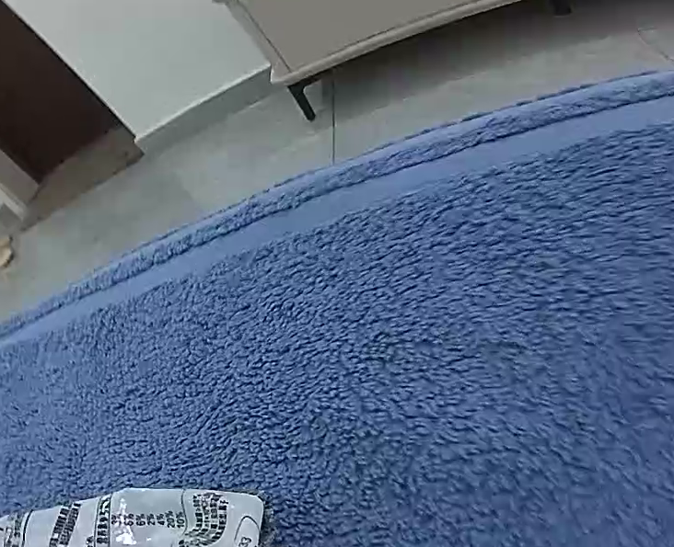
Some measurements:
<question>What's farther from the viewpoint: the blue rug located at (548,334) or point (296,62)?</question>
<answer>Point (296,62) is further away.</answer>
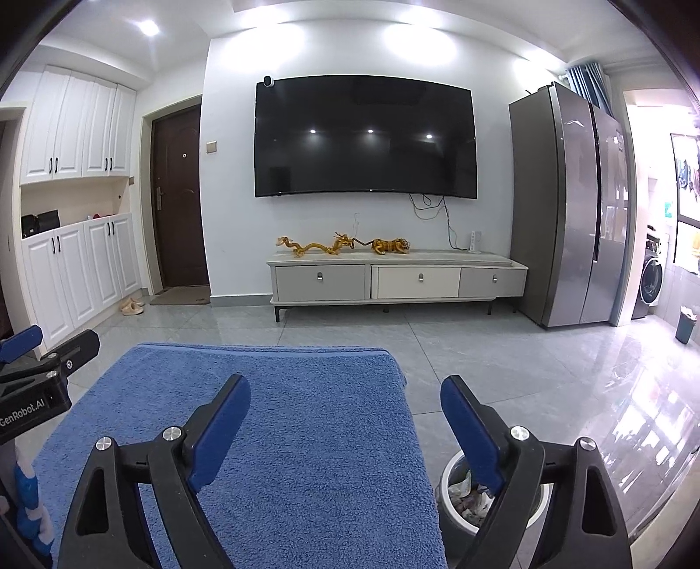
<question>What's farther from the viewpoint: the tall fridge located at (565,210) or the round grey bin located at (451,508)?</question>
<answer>The tall fridge is further away.</answer>
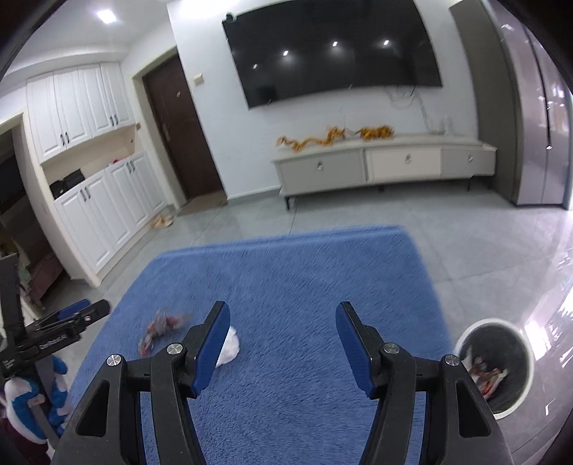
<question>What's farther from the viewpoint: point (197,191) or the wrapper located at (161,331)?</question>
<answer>Point (197,191) is further away.</answer>
